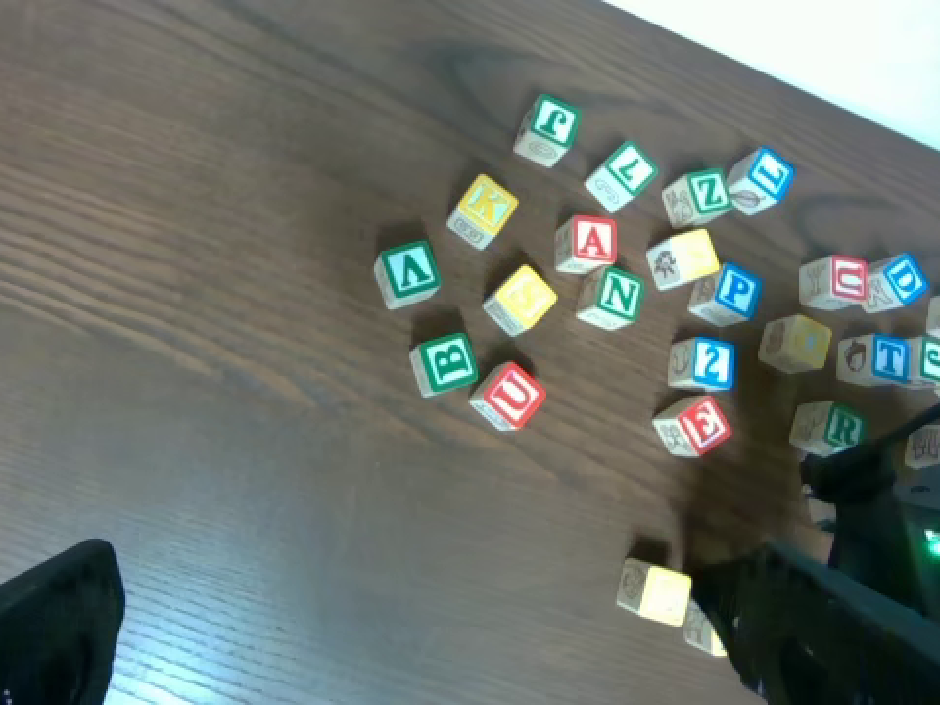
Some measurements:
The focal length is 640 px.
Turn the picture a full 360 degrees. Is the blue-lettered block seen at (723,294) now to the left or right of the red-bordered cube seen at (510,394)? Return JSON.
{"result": "right"}
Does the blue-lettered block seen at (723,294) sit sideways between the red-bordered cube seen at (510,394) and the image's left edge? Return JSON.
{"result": "no"}
